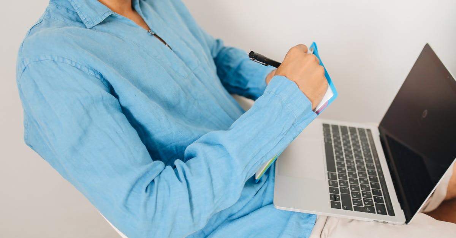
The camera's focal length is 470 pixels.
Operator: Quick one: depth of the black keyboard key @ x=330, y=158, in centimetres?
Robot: ~121.2 centimetres
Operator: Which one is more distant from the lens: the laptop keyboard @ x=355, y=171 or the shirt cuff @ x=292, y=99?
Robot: the laptop keyboard
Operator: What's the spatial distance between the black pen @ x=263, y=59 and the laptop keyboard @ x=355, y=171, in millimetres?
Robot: ~373 millimetres
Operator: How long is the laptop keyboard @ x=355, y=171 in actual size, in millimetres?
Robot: ~232 millimetres
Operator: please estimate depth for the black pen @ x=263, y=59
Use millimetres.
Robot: ~1035 millimetres
